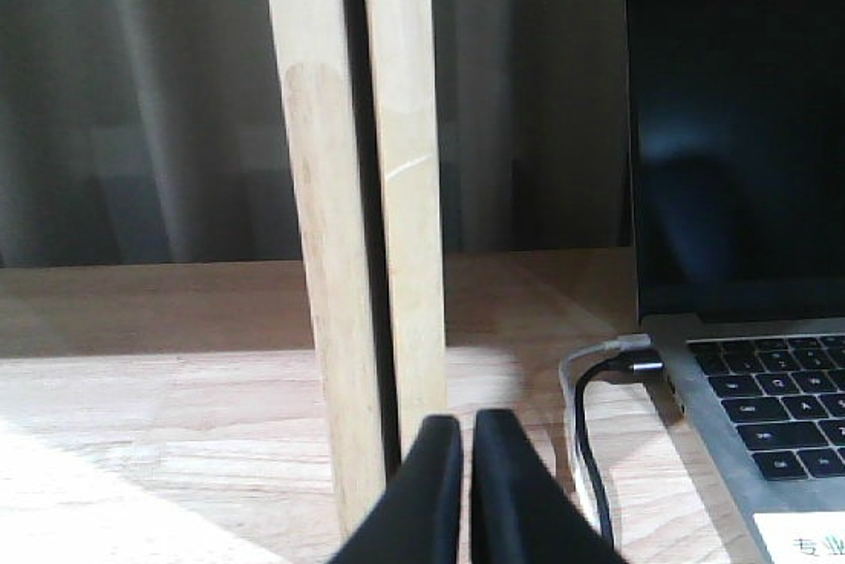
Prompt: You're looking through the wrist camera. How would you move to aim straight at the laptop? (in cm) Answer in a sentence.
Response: The end effector points straight at the laptop after shifting 20.0 cm to the right and 1.7 cm up.

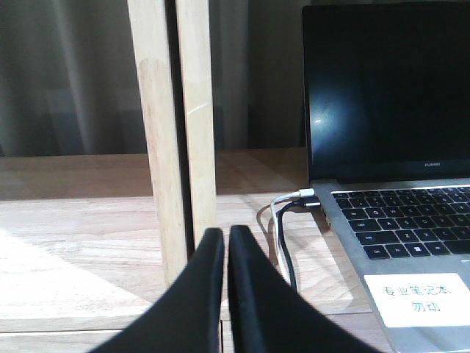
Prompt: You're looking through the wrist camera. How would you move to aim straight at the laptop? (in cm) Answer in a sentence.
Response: The end effector points straight at the laptop after shifting 20.0 cm to the right and 1.7 cm up.

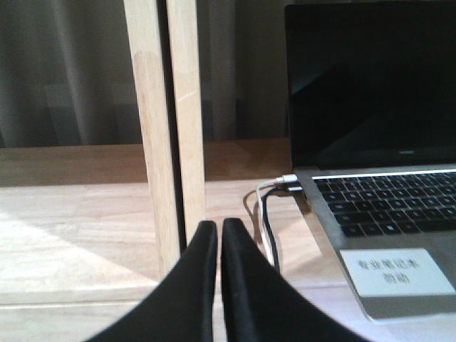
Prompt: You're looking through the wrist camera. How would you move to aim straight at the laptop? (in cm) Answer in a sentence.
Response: The end effector points straight at the laptop after shifting 20.3 cm to the right and 1.2 cm up.

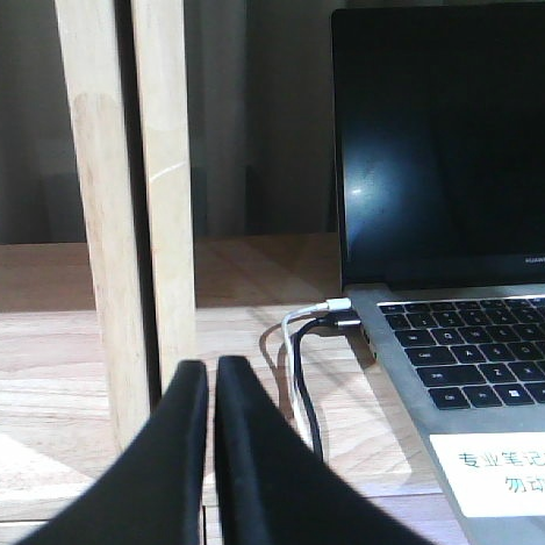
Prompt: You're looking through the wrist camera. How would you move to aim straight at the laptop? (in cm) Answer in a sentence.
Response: The end effector points straight at the laptop after shifting 20.1 cm to the right and 1.7 cm up.

